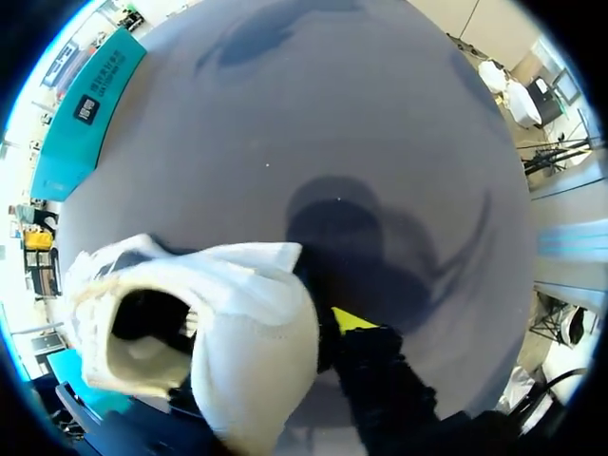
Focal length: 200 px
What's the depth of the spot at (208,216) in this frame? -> The camera is 159 millimetres from the spot at (208,216).
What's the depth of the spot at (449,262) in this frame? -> The camera is 133 millimetres from the spot at (449,262).
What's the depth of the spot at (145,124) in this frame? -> The camera is 182 millimetres from the spot at (145,124).
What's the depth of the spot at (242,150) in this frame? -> The camera is 159 millimetres from the spot at (242,150).
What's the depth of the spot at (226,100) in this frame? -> The camera is 166 millimetres from the spot at (226,100).
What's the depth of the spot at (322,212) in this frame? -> The camera is 148 millimetres from the spot at (322,212).
